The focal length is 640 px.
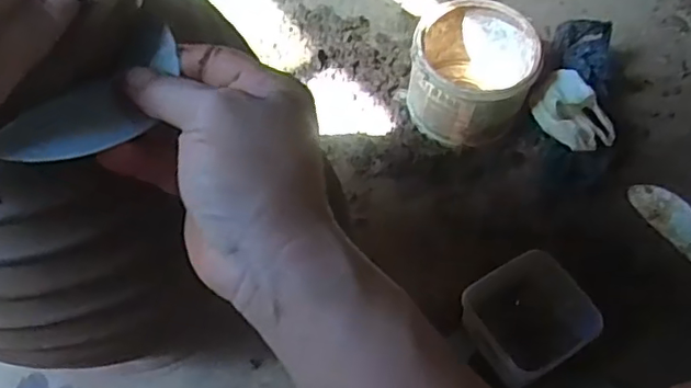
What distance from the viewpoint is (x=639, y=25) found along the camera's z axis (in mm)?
1106

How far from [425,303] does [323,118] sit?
1.087 feet

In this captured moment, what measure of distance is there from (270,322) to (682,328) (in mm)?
780

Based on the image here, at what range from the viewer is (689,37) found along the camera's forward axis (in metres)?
1.084

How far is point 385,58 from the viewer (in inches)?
41.02

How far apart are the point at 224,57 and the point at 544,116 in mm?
675

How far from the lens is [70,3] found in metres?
0.302

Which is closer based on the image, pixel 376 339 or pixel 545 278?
pixel 376 339

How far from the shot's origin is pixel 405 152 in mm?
965

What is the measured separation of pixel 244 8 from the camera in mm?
1108

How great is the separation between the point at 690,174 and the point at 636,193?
0.422ft

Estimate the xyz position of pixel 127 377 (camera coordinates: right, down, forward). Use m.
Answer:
(-0.183, 0.155, 0.540)

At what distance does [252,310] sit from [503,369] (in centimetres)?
57.6

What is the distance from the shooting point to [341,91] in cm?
101.5

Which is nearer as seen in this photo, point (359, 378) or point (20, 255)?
point (359, 378)

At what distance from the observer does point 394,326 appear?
0.278 m

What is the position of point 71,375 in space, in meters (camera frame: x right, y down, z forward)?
(-0.231, 0.153, 0.543)

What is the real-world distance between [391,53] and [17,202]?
2.608ft

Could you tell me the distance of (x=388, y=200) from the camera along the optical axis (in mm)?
930

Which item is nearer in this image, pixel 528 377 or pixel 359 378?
pixel 359 378

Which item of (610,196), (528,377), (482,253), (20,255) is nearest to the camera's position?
(20,255)

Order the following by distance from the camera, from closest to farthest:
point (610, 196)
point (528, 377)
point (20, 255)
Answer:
point (20, 255) < point (528, 377) < point (610, 196)

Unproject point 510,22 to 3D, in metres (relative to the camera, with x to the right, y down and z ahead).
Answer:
(0.241, -0.250, 0.940)
